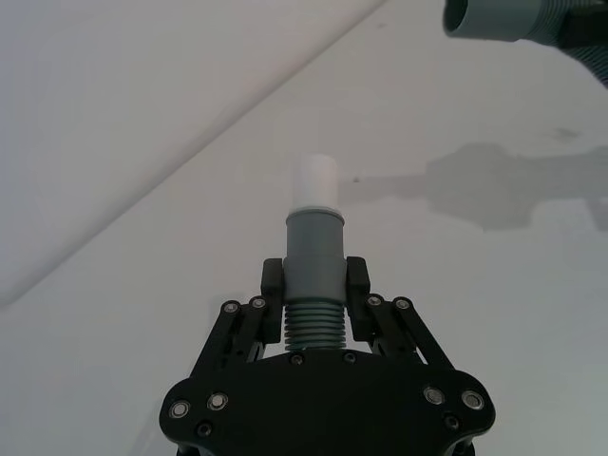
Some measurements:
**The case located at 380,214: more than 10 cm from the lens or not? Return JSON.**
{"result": null}

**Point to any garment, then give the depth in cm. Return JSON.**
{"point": null, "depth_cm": null}

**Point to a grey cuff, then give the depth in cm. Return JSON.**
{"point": [313, 237], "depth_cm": 16.8}

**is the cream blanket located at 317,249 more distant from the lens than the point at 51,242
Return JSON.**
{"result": null}

